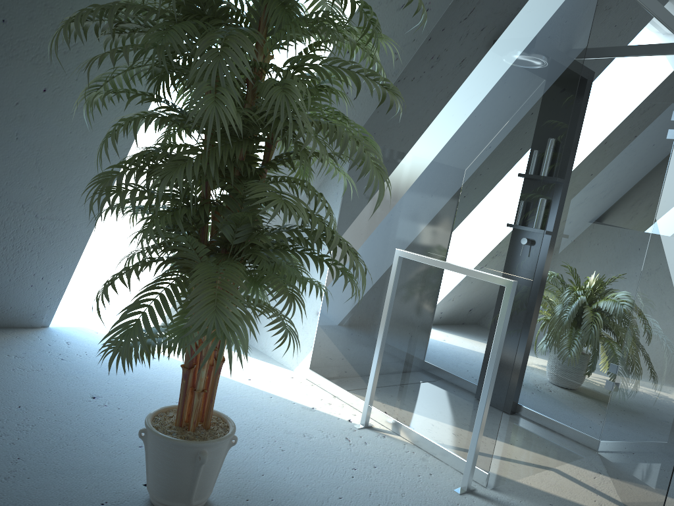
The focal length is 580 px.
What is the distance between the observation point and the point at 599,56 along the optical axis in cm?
320

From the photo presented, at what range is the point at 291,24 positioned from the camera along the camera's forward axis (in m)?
1.63

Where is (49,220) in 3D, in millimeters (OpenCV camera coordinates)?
(-1350, -153, 2743)

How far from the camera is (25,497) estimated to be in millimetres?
1738

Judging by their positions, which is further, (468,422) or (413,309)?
(413,309)

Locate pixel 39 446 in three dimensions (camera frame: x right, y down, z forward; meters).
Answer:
(-1.04, 0.68, 2.04)

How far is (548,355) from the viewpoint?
3292 mm

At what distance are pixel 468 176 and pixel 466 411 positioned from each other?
1016 millimetres

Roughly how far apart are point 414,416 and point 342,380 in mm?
512

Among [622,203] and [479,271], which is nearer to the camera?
[479,271]

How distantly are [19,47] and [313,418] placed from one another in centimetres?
195

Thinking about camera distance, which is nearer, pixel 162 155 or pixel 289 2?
pixel 162 155

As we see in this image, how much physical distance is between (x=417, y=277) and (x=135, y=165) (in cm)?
152

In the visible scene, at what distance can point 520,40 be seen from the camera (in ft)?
7.96

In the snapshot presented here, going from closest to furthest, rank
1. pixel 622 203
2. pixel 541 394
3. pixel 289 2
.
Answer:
pixel 289 2 → pixel 622 203 → pixel 541 394

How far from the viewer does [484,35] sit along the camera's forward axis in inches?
101

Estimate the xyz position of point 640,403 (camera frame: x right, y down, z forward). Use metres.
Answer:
(1.32, 0.65, 2.54)

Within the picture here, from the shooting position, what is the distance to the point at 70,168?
257cm

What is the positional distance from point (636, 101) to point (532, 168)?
1.13 m

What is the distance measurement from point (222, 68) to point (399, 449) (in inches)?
73.5

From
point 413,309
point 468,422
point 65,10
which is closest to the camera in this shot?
point 65,10

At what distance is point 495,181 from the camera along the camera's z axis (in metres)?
2.46

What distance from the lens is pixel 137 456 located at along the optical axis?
6.90 ft
